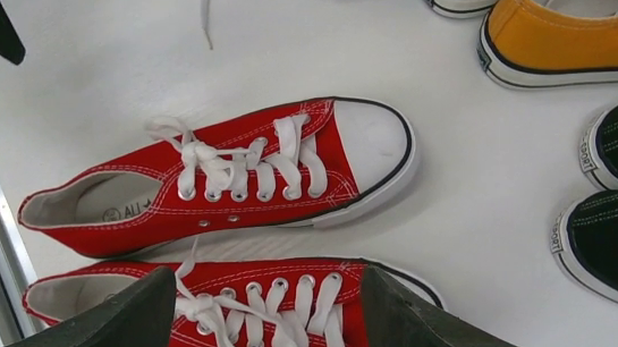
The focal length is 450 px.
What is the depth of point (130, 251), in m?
0.296
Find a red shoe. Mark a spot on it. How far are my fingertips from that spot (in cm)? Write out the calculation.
Where the fingertips would meet: pixel (266, 280), depth ≈ 14.9 cm
Red shoe: pixel (319, 162), depth ≈ 27.2 cm
Forward = object depth - fingertip depth = 27.2 - 14.9 = 12.3 cm
Right of the fingertips ≈ 2.9 cm
Down from the fingertips ≈ -5.5 cm
Straight-line distance = √(forward² + right² + down²) = √(12.3² + 2.9² + (-5.5)²) = 13.8 cm
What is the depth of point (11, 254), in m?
0.341
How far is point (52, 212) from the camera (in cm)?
28.0
